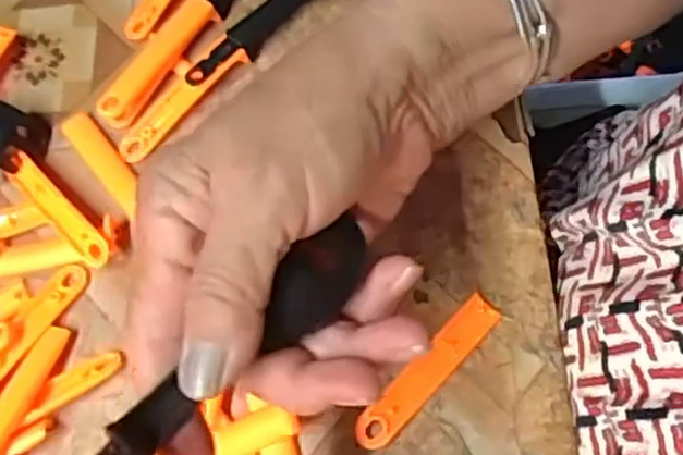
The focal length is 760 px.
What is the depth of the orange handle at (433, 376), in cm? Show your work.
Edges: (490, 303), (361, 445)
Real span: about 7.8 cm
Span in the image = sqrt((490 - 361)^2 + (445 - 303)^2) = 192 px
Distance from the camera = focal length * real span / span in the image = 760 * 7.8 / 192 = 30.9 cm
